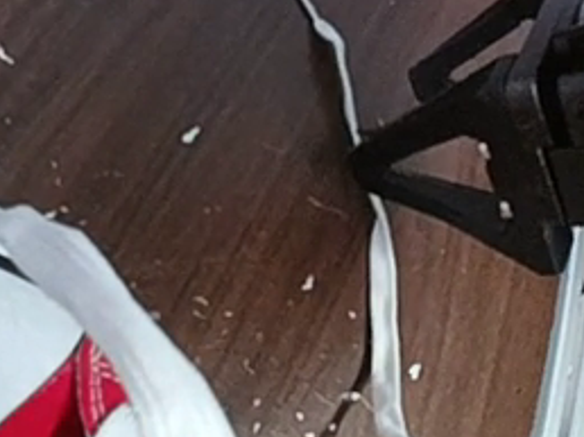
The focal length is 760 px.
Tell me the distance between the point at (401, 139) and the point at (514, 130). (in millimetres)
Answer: 47mm
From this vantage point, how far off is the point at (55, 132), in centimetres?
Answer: 22.6cm
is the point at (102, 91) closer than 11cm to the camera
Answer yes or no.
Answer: No
